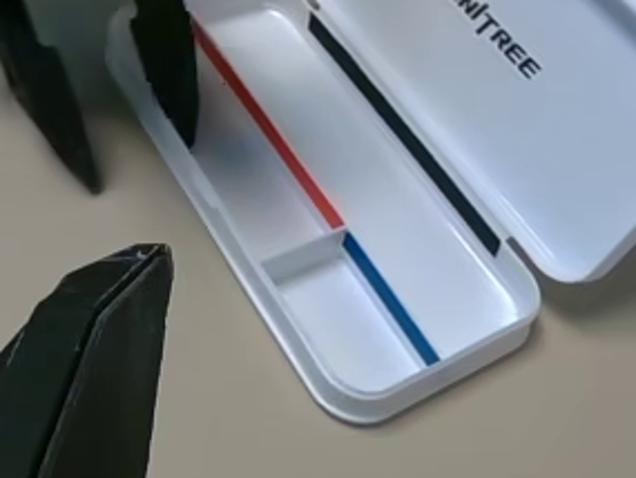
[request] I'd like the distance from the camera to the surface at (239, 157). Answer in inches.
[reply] I'd say 13.0 inches.
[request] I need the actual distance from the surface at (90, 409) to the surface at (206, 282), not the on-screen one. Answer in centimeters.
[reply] Somewhere around 20.4 centimeters.
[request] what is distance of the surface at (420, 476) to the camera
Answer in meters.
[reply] Looks like 0.264 meters.
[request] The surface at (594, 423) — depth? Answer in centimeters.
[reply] 28.3 centimeters from the camera.
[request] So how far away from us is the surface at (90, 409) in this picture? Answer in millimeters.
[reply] 90 millimeters or so.
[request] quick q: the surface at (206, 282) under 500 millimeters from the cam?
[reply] yes
